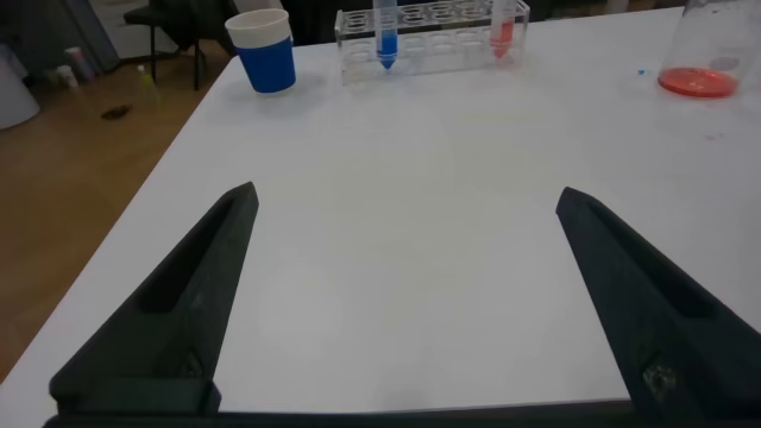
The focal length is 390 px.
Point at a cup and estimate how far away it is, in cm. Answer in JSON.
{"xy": [257, 29], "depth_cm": 43.6}
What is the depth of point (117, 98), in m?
2.34
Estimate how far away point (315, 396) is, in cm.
22.0
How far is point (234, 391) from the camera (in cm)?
22.6
